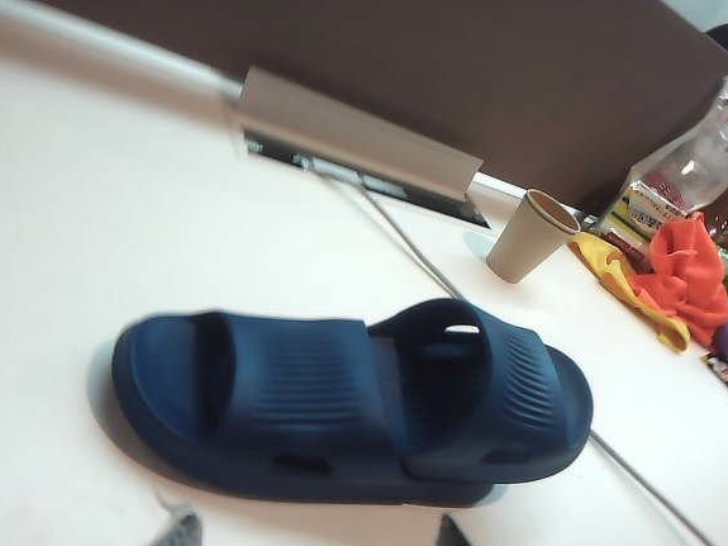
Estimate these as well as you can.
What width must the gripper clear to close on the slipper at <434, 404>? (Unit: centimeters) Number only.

11.0

